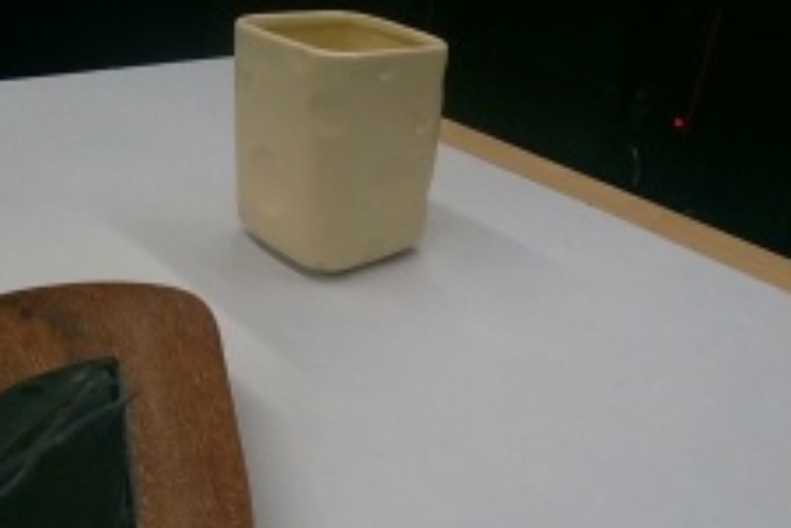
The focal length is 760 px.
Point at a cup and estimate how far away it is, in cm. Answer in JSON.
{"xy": [341, 71], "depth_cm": 32.3}
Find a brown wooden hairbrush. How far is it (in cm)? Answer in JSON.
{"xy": [43, 326], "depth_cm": 23.5}
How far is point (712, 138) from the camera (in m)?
1.847
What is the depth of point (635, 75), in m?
1.748
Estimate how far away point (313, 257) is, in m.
0.370
